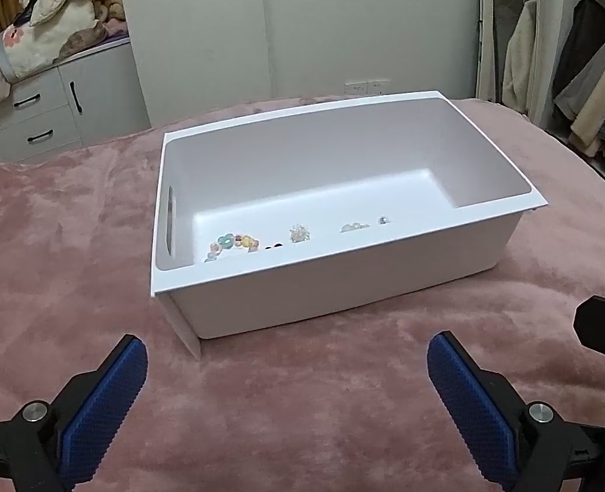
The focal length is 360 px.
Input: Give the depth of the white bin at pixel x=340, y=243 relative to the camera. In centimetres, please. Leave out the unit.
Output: 21.3
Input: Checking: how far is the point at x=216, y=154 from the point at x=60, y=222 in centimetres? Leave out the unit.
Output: 21.4
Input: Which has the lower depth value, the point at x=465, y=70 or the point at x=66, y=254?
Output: point at x=66, y=254
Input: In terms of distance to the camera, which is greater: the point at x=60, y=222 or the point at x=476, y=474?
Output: point at x=60, y=222
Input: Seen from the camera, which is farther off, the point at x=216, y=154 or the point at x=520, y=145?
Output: point at x=520, y=145
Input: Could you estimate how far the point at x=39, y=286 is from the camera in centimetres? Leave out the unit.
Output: 28.7
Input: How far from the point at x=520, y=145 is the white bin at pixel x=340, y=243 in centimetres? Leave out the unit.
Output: 40.2
